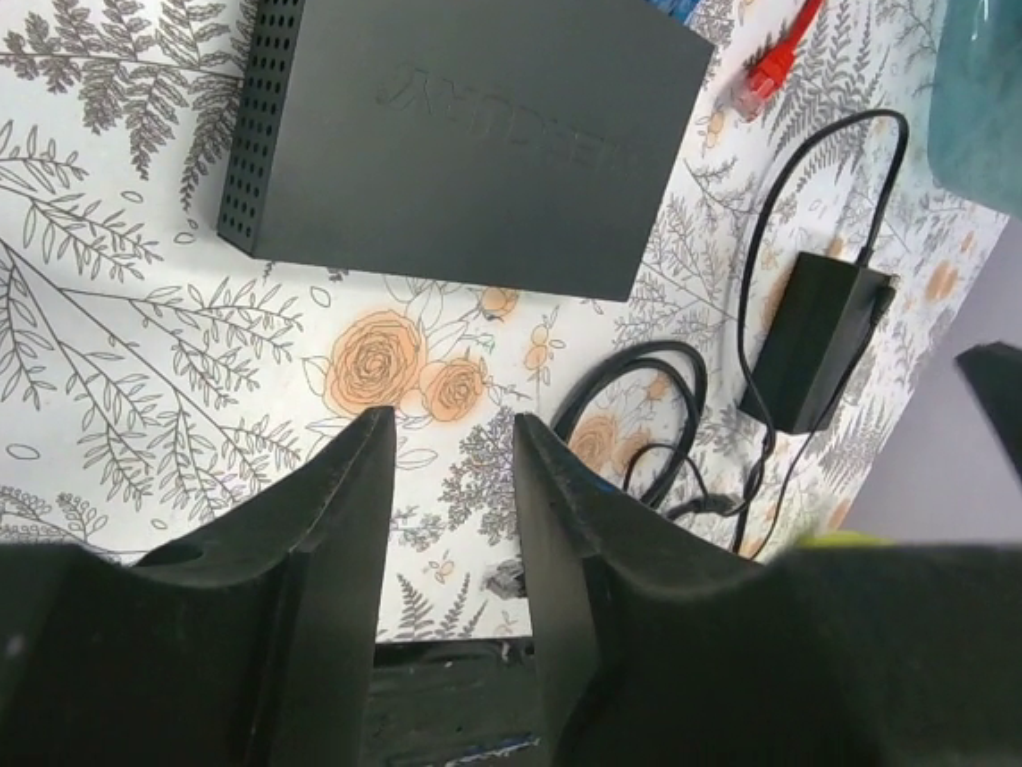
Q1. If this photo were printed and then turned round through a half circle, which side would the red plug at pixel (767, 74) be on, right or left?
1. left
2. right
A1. 1

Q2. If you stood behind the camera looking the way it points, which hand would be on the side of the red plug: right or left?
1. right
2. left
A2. 1

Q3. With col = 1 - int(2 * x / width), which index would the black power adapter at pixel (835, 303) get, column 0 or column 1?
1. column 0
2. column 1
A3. 1

